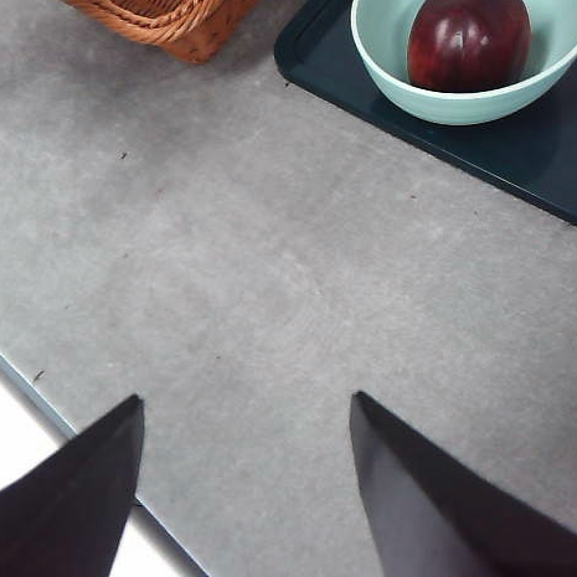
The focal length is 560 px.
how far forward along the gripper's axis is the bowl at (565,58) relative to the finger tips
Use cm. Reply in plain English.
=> The along-axis distance from the fingertips to the bowl at (565,58) works out to 17cm.
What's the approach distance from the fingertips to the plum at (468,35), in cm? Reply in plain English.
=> In the gripper's forward direction, the gap from the tips to the plum at (468,35) measures 20cm.
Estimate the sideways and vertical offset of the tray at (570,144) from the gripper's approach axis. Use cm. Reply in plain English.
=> The alignment correction needed for the tray at (570,144) in gripper coordinates is 17cm right and 3cm up.
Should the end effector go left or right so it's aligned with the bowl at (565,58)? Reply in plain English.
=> Relative to the end effector, the bowl at (565,58) falls on the right.
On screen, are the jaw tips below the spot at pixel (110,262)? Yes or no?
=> Yes.
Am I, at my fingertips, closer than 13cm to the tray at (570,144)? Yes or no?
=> No.
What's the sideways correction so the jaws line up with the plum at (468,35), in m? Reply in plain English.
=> Laterally, the plum at (468,35) lies away from the gripper tips by 0.11m right.
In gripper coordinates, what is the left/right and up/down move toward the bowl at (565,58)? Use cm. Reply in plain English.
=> Aligning the claw with the bowl at (565,58) in the gripper's frame takes 15cm right and 7cm up.
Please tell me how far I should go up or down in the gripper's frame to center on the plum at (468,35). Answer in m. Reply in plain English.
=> The gripper's vertical error to the plum at (468,35), expressed in its own frame, is 0.08m up.
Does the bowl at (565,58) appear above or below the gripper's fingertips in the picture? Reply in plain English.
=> The bowl at (565,58) appears above the gripper's fingertips in the picture.
